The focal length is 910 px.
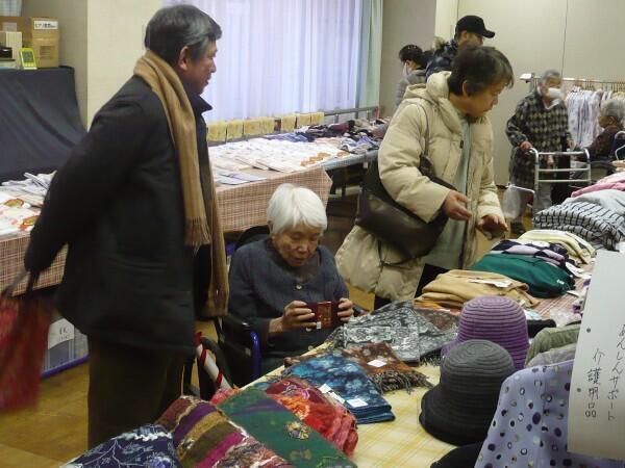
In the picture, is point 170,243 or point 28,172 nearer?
point 170,243

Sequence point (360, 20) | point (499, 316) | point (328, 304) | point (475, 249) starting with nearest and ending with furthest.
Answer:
point (499, 316) → point (328, 304) → point (475, 249) → point (360, 20)

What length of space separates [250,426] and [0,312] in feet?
3.20

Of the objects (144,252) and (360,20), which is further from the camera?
(360,20)

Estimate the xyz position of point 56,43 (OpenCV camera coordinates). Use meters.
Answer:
(-1.49, -1.12, 5.30)

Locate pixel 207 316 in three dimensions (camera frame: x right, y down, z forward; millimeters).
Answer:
(-309, 245, 2684)

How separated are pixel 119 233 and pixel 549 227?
2238 mm

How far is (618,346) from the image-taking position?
120cm

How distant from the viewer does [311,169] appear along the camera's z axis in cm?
622

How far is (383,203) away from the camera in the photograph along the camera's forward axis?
3.39 meters

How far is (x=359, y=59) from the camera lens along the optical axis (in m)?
9.91

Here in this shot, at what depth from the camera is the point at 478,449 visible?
1742mm

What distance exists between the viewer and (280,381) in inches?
81.7

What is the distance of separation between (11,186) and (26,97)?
2.09ft

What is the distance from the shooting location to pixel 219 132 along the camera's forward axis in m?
7.21

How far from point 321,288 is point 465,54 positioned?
98cm

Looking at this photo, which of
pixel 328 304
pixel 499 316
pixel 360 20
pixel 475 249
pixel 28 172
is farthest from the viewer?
pixel 360 20

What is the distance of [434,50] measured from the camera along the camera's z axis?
6.93 m

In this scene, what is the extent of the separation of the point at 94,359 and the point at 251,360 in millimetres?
674

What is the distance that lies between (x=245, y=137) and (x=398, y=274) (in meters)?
4.44

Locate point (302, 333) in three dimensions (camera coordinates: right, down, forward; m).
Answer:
(-0.03, 0.33, 3.04)

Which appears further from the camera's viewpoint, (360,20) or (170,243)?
(360,20)

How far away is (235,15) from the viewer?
754cm
